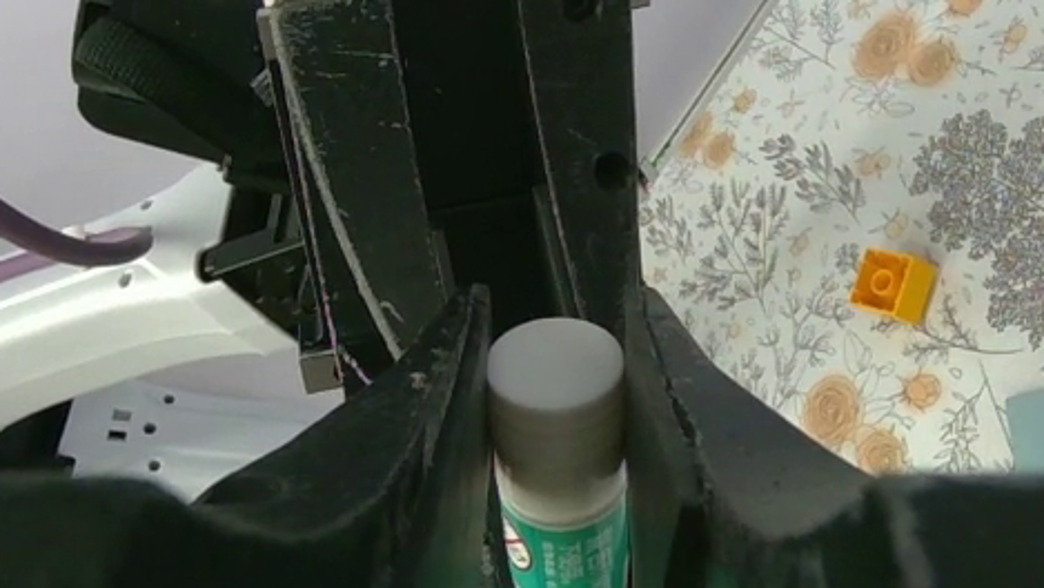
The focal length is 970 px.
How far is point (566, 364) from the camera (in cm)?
13.2
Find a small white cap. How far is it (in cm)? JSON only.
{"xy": [557, 361], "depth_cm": 13.2}
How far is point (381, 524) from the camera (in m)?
0.063
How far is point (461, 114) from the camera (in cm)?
19.4
